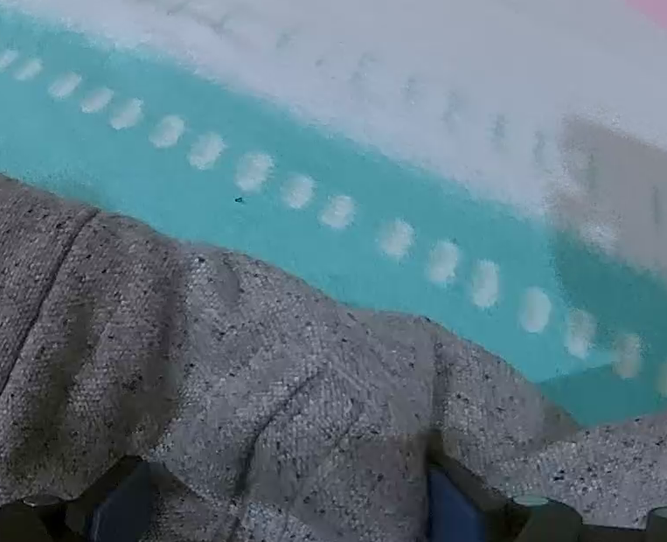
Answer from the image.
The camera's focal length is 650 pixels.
- closer one (the spot at [250, 106], the spot at [362, 13]): the spot at [250, 106]
- point-to-point distance the spot at [577, 239]–the spot at [354, 479]: 17.6 centimeters
- the spot at [577, 239] depth estimate: 27.3 centimeters
- closer: the spot at [452, 205] or the spot at [21, 527]: the spot at [21, 527]
- deeper object, the spot at [117, 52] vs the spot at [354, 479]: the spot at [117, 52]
- the spot at [452, 205] to the spot at [362, 13] dist: 12.9 centimeters
